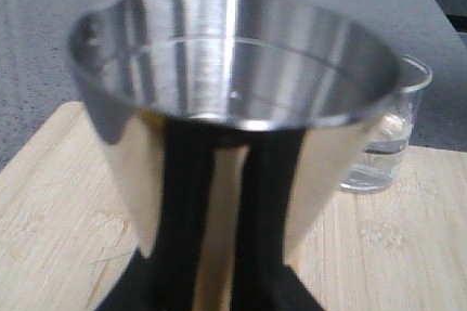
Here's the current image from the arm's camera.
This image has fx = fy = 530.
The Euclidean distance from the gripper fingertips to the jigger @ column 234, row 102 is 0.044 m.
